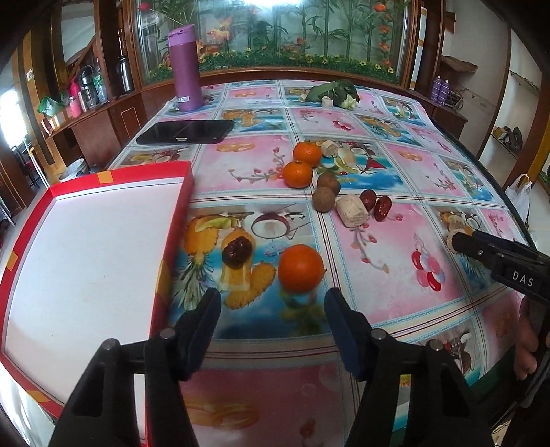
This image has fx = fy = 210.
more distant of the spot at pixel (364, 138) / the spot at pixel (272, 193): spot at pixel (364, 138)
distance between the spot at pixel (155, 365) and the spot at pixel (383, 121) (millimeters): 549
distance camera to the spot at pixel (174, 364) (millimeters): 60
